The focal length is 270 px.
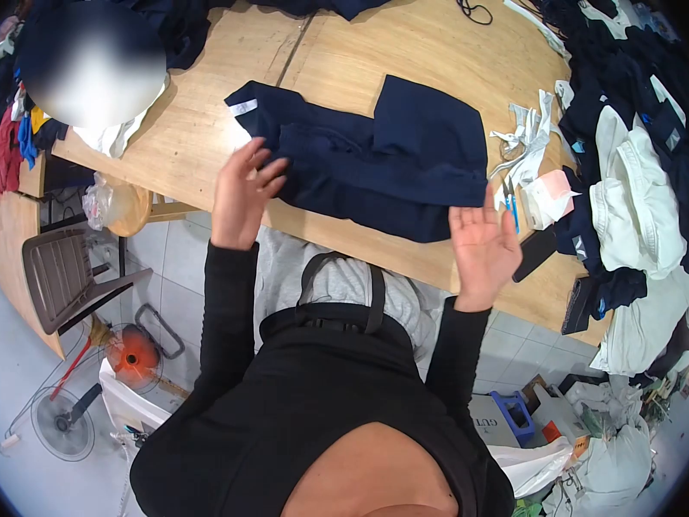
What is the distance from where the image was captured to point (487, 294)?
34.9cm

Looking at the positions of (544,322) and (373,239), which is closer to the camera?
(373,239)

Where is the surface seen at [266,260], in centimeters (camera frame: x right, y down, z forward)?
(-15.0, 0.4, 49.5)

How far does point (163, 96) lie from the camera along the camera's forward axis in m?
0.376

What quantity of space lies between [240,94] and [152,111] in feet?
0.723

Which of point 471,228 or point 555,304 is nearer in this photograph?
point 471,228

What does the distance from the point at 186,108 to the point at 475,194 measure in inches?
21.39

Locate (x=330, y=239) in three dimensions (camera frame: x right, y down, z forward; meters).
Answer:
(-0.025, -0.034, 0.474)

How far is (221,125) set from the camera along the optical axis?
1.334ft

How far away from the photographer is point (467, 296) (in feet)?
1.154

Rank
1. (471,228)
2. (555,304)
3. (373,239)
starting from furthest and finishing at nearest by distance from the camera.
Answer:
(555,304)
(373,239)
(471,228)

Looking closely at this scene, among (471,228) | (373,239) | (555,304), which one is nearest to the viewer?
(471,228)

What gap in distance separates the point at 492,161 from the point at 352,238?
0.320 metres

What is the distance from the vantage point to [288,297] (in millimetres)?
410

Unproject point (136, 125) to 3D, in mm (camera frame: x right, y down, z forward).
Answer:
(-424, -274, 366)

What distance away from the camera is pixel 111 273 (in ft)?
4.670

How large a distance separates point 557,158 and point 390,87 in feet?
1.353

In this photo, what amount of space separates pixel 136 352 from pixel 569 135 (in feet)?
6.543

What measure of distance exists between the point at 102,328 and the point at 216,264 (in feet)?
7.624

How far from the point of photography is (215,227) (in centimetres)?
29.8

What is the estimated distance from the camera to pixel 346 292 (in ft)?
1.334

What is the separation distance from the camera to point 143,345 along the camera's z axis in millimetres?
1200
